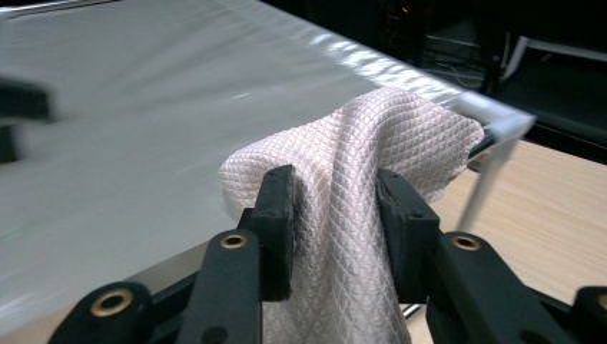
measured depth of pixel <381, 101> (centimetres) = 11.6
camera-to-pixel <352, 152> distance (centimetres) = 9.8
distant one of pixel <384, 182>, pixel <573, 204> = pixel <573, 204>
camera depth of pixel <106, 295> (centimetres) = 5.7
